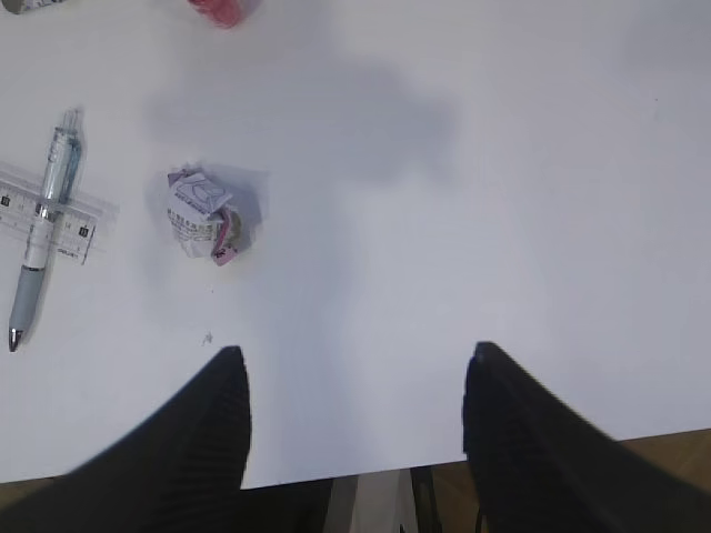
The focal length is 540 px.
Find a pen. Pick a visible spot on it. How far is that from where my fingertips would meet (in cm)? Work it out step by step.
Where the fingertips would meet: at (352, 359), depth ≈ 12.1 cm
Pen: at (64, 150), depth ≈ 31.6 cm
Forward = object depth - fingertip depth = 31.6 - 12.1 = 19.5 cm
Right of the fingertips ≈ -16.7 cm
Down from the fingertips ≈ -8.0 cm
Total distance = sqrt(forward^2 + right^2 + down^2) = sqrt(19.5^2 + (-16.7)^2 + (-8.0)^2) = 26.9 cm
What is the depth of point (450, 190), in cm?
30.5
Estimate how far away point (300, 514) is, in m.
0.695
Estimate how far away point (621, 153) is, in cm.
29.3
